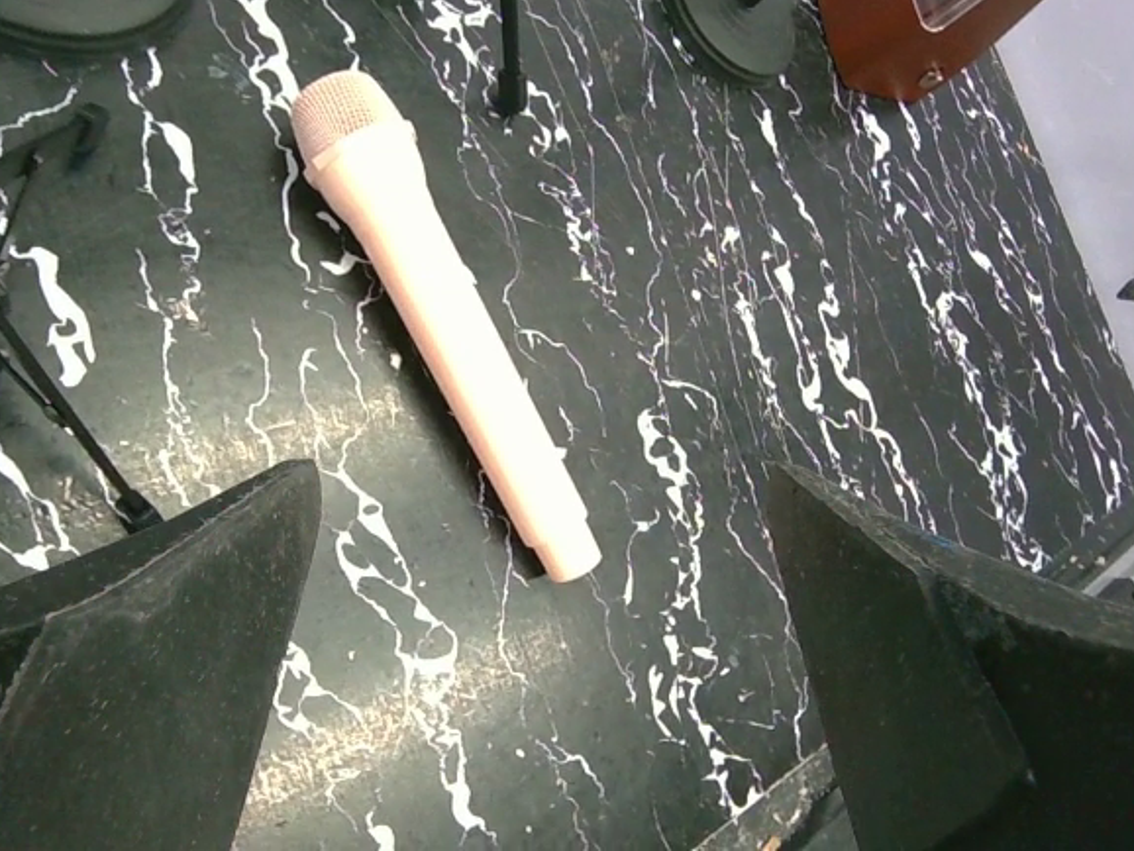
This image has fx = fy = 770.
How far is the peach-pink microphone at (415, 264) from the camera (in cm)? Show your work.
True size ~ 23.2 cm
Endpoints: (322, 77), (573, 579)
Apparent size = sqrt((573 - 322)**2 + (579 - 77)**2) = 561 px
Depth = focal length * true size / apparent size = 770 * 23.2 / 561 = 31.8 cm
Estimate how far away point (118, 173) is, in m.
0.297
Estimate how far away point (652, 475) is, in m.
0.395
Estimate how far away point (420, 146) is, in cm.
37.2
